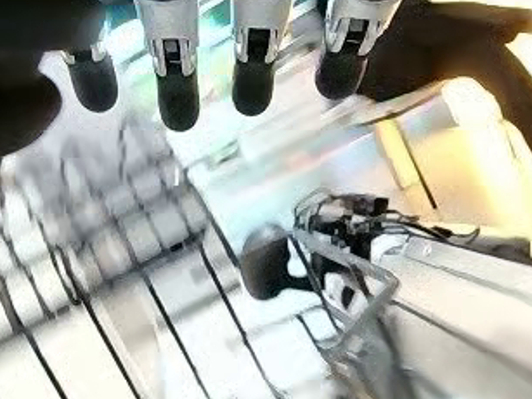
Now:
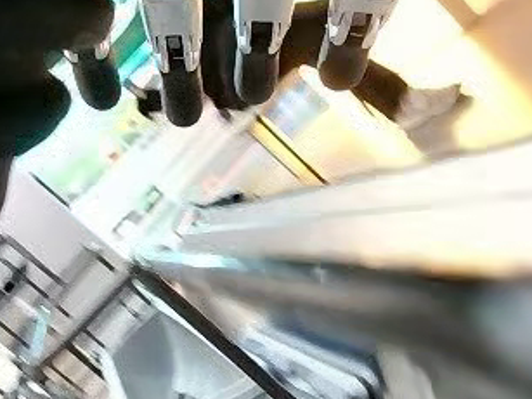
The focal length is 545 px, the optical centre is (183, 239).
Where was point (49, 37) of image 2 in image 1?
on the gripper
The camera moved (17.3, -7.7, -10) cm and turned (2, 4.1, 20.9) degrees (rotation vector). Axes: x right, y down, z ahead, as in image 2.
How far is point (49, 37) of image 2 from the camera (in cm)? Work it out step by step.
Match in image 1: it moves with the camera, so can't triangulate
Depth by eye ~ 6.6 cm
